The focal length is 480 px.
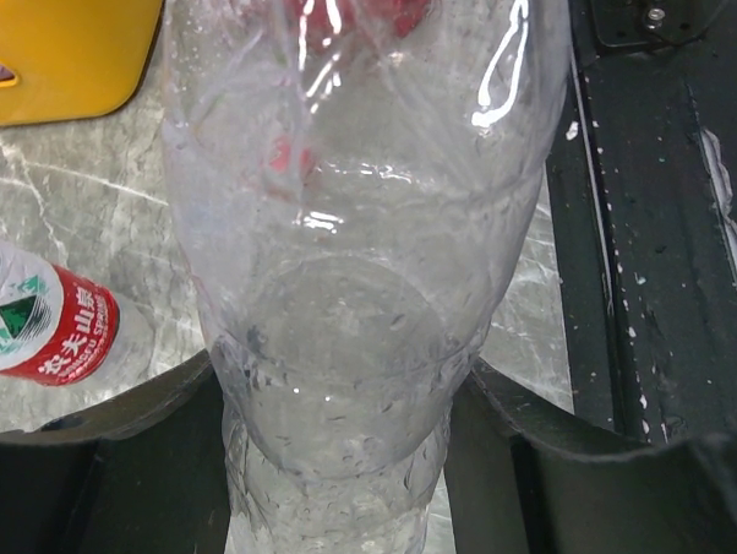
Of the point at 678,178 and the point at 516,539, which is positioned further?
the point at 678,178

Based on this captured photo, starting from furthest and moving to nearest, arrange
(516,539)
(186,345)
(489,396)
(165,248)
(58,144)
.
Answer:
(58,144)
(165,248)
(186,345)
(489,396)
(516,539)

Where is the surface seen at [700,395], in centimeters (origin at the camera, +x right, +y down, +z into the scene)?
(17.7, 6.3, 25.2)

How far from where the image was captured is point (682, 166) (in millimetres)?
298

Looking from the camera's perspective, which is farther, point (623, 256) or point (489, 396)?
point (623, 256)

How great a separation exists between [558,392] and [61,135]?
16.99 inches

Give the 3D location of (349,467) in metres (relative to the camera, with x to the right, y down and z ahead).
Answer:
(-0.004, 0.041, 0.103)

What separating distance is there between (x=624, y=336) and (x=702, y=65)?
0.639ft

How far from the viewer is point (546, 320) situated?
28.1 centimetres

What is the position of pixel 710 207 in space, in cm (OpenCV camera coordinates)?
(20.5, -4.1, 28.6)

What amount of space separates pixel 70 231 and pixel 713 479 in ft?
1.38

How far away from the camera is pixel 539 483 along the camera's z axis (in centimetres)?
6.4

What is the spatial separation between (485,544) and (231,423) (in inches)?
2.40

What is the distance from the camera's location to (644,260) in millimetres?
282

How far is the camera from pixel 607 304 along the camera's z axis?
282 mm

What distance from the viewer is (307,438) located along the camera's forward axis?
102 millimetres

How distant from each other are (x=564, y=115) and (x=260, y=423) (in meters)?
0.31

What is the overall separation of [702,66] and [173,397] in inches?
14.96

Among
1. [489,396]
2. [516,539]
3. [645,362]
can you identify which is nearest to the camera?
[516,539]

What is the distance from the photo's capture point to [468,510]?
105 mm

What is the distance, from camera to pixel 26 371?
0.23 metres

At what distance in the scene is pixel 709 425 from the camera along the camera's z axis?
0.25 metres

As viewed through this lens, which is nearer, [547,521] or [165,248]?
[547,521]
